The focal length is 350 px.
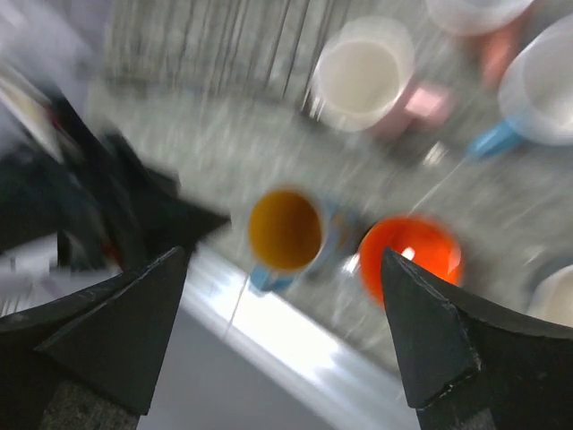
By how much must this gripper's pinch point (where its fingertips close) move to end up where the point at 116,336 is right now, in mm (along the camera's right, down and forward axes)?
(-42, 15, -55)

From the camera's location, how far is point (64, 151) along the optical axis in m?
0.18

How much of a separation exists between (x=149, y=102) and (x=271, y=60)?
23.1 centimetres

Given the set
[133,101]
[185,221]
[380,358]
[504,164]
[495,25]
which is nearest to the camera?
[185,221]

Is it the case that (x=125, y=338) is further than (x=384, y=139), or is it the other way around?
(x=384, y=139)

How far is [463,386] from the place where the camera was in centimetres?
7.4

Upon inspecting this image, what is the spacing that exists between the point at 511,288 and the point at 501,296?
0.01 meters

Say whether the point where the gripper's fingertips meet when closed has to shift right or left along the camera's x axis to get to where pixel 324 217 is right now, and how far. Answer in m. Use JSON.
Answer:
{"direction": "right", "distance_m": 0.032}

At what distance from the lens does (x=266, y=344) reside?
1.507ft

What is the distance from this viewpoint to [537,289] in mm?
324

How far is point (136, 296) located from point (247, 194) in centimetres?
37.6

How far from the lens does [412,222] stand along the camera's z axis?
302mm

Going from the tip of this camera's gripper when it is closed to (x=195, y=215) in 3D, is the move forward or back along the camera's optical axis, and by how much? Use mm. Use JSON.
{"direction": "forward", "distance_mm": 89}

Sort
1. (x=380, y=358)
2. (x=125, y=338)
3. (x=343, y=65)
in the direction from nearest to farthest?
(x=125, y=338) → (x=343, y=65) → (x=380, y=358)

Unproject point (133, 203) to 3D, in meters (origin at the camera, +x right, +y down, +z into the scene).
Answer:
(-0.090, -0.005, 0.197)

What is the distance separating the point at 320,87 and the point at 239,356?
0.36 metres

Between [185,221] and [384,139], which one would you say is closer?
[185,221]

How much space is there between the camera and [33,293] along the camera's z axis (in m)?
0.70

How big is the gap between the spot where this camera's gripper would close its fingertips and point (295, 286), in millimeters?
302

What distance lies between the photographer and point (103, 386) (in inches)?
3.44

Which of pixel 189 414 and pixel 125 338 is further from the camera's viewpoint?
pixel 189 414

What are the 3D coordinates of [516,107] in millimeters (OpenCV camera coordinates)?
(158, -75, 246)

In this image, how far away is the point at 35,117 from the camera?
0.572 feet

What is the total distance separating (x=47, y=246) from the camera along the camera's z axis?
20.6 centimetres

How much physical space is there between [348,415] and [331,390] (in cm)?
3.2

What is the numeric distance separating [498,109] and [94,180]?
0.35m

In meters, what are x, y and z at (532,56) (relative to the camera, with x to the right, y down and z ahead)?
(0.168, -0.110, 0.244)
